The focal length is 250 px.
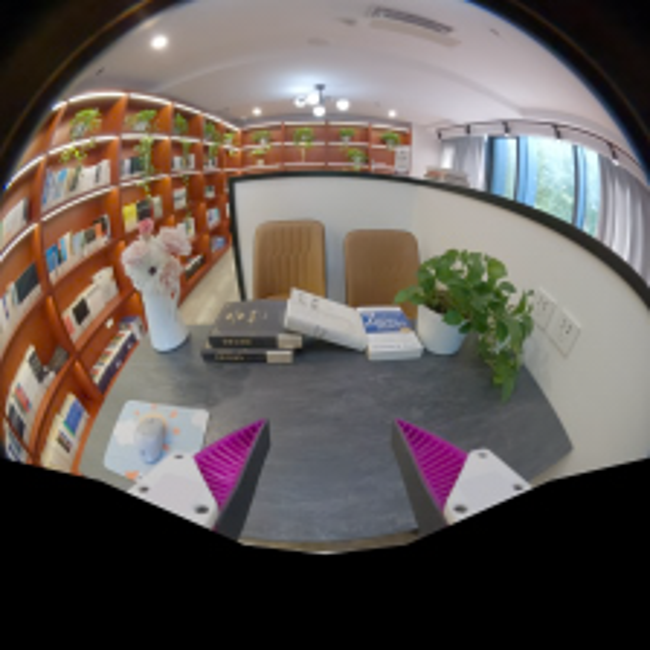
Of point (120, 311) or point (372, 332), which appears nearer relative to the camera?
point (372, 332)

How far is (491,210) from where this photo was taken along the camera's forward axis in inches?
27.44

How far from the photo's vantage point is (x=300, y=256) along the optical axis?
4.621 ft

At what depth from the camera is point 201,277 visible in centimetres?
293.9

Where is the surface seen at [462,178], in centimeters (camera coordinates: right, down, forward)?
(72.0, -76.5, 102.0)

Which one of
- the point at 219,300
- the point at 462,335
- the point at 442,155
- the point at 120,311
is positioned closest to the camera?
the point at 462,335

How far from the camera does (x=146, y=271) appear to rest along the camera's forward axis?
18.88 inches

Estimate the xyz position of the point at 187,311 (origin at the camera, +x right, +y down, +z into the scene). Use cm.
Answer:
(-142.3, -12.7, 233.7)

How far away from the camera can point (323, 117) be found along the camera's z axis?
132.13 inches

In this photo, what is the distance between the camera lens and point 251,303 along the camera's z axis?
712mm

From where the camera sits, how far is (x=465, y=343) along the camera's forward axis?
0.671 m

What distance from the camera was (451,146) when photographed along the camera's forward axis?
10.382 feet

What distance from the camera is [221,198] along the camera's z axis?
349.2cm

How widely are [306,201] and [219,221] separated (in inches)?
109.13

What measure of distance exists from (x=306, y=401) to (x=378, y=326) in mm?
299

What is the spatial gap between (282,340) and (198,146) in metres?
3.128

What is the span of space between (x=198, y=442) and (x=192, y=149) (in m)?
3.295

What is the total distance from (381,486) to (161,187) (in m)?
2.775

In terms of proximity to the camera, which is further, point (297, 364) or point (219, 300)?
point (219, 300)

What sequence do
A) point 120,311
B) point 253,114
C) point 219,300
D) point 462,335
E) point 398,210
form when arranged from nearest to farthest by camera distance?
1. point 462,335
2. point 398,210
3. point 120,311
4. point 219,300
5. point 253,114

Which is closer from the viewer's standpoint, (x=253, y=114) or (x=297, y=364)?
(x=297, y=364)

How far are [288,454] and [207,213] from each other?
11.056 feet

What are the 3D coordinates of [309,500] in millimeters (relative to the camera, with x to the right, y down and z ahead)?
(-27, 283, 334)
